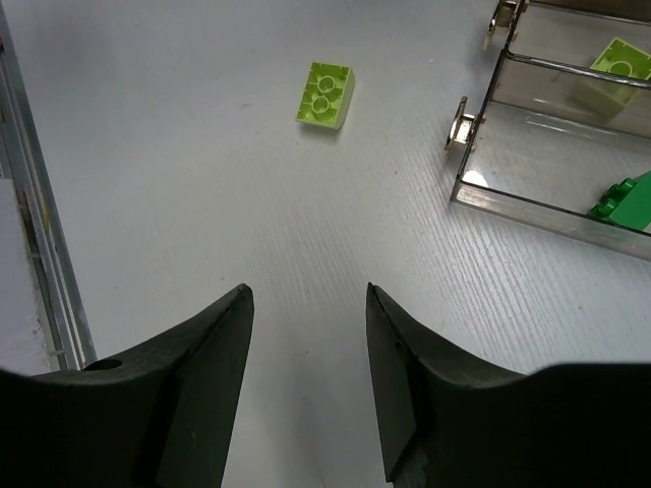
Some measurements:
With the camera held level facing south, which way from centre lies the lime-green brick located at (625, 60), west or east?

west

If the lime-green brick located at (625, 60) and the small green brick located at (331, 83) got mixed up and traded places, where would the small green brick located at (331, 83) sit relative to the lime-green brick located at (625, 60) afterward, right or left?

right

